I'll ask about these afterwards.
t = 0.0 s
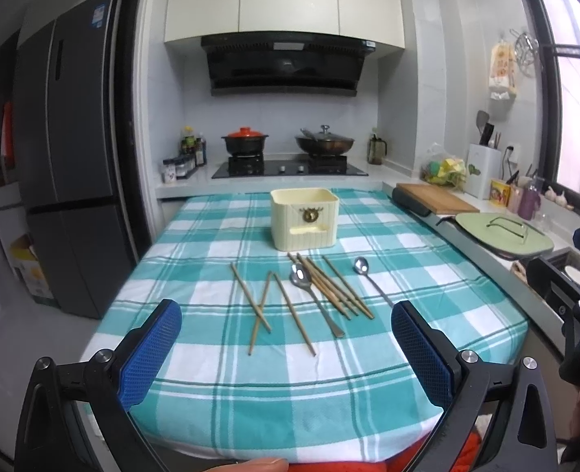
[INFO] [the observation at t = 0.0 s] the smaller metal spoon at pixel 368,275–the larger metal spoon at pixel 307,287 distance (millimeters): 144
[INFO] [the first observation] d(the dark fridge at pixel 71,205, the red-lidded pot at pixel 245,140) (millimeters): 946
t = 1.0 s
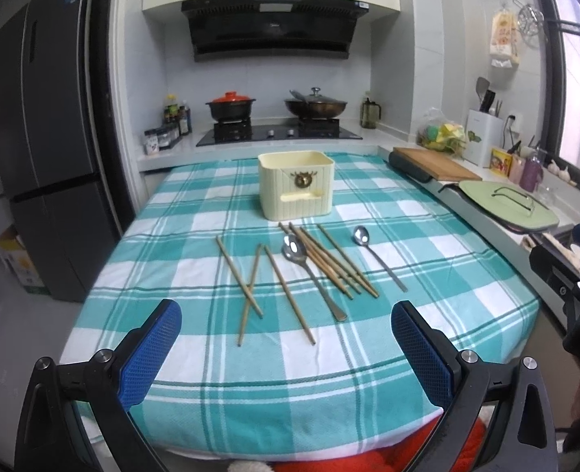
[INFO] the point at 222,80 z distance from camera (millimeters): 1203
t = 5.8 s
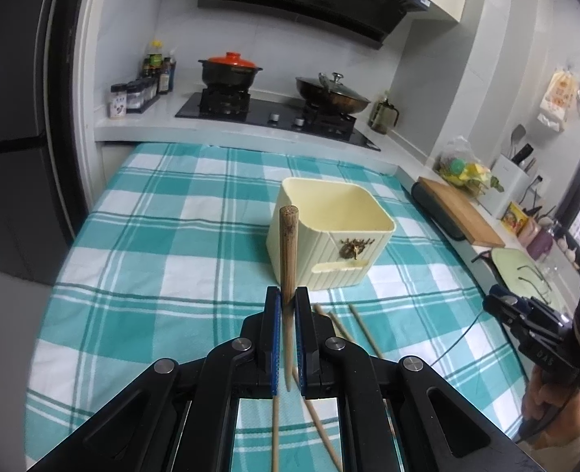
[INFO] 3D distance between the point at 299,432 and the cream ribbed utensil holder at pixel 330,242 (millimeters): 233
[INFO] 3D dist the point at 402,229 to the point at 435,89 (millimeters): 761
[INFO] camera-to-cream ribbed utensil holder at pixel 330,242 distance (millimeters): 310
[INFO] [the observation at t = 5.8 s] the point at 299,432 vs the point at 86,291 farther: point at 86,291
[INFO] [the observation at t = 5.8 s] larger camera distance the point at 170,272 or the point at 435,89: point at 435,89
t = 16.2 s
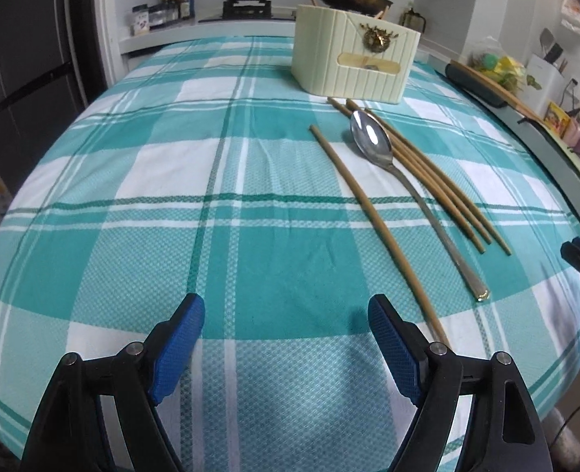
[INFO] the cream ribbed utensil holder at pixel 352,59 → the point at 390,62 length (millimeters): 57
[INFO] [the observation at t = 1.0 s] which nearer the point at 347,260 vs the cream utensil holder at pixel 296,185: point at 347,260
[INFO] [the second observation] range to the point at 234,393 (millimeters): 236
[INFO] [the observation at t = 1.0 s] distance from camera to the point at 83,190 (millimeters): 798
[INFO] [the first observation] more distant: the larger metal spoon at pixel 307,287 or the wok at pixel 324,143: wok
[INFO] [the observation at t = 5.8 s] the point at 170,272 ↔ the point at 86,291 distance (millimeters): 134
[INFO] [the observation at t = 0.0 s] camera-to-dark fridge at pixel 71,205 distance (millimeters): 876
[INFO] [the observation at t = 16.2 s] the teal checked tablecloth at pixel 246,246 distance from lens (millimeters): 144
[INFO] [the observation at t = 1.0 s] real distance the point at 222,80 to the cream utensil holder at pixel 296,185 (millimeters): 1112
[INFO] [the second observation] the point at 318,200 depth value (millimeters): 552
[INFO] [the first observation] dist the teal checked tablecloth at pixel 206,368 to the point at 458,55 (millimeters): 1504
